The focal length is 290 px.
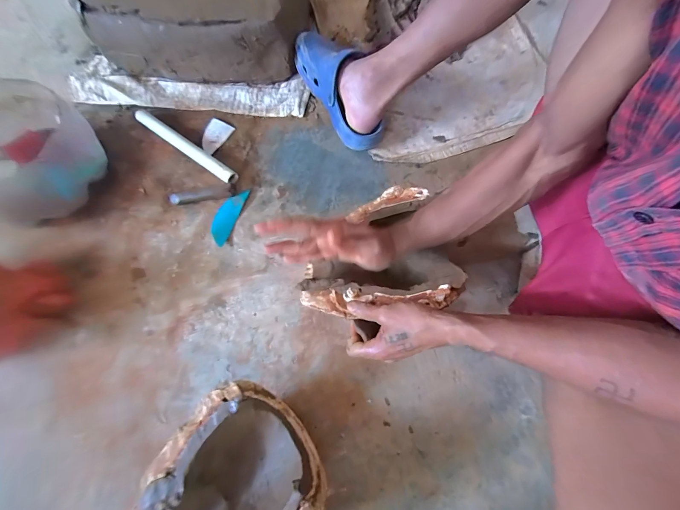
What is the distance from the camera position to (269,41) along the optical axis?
53.9 centimetres

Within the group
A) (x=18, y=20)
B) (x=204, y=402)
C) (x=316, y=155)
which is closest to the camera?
(x=204, y=402)

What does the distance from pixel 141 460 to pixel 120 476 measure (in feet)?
0.10

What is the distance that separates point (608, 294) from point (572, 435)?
0.17m

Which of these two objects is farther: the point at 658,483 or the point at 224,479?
the point at 224,479

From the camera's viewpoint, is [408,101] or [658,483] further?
[408,101]

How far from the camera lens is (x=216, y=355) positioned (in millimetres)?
460

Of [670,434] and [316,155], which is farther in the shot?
[316,155]

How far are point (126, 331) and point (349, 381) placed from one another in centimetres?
36.6

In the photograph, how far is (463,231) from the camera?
15.48 inches

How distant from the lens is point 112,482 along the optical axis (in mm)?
404

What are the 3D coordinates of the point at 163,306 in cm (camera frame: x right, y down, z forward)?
(-29.4, 8.5, 48.8)

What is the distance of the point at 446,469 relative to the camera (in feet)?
1.33

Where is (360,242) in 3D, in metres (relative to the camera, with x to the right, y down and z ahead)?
(0.024, -0.015, 0.349)

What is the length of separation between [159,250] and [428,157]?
528 mm

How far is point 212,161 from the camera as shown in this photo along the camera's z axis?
1.833 feet

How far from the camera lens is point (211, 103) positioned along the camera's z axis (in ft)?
2.07

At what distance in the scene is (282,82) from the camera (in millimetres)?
647

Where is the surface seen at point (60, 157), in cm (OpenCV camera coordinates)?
(-44.8, -15.6, 47.2)

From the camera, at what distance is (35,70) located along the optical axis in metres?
0.71

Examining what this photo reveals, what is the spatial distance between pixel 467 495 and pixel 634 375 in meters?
0.27

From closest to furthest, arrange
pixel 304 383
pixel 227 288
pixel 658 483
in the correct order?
pixel 658 483 < pixel 304 383 < pixel 227 288

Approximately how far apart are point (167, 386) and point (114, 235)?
0.29 m
